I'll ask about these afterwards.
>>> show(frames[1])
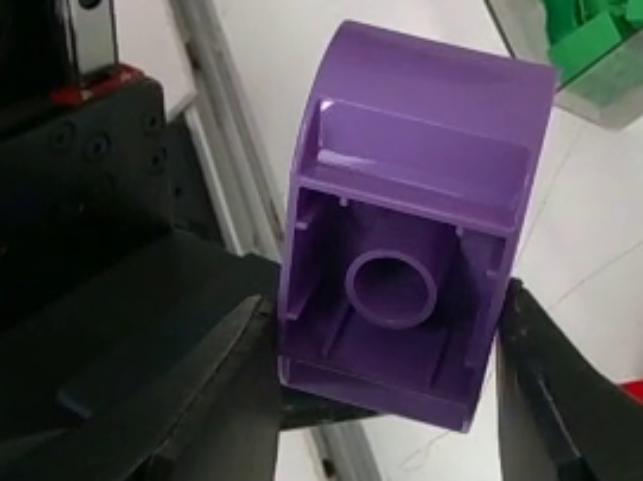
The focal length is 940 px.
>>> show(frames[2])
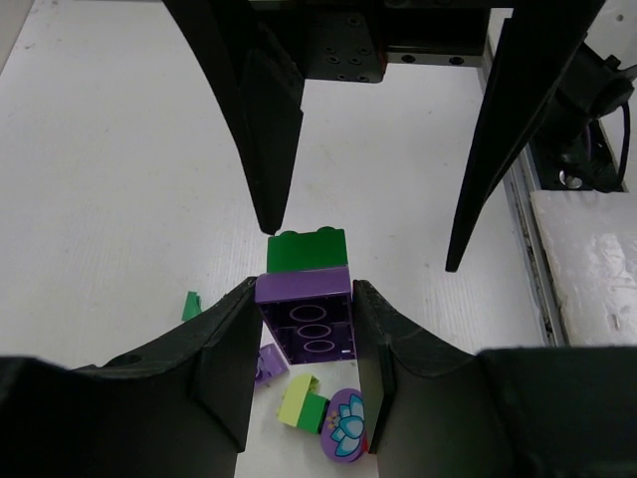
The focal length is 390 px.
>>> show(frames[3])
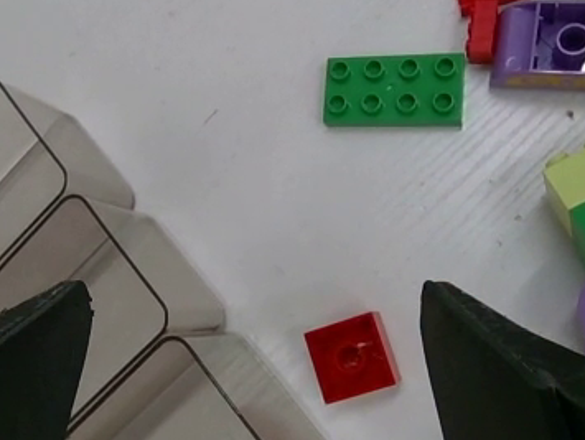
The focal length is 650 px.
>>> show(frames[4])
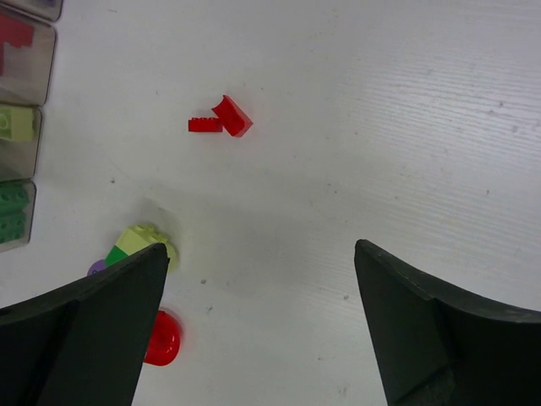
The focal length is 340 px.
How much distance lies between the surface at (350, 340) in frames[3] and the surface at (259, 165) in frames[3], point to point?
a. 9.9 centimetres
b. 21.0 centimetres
a

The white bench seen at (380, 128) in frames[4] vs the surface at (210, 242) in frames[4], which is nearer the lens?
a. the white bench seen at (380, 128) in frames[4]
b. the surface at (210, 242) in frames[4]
a

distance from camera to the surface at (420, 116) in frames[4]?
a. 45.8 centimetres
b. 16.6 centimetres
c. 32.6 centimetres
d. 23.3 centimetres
d

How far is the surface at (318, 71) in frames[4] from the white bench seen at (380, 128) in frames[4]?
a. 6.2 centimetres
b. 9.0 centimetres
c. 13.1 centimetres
a

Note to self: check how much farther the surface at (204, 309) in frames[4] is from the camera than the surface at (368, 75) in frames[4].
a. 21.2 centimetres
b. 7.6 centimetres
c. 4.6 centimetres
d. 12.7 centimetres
b

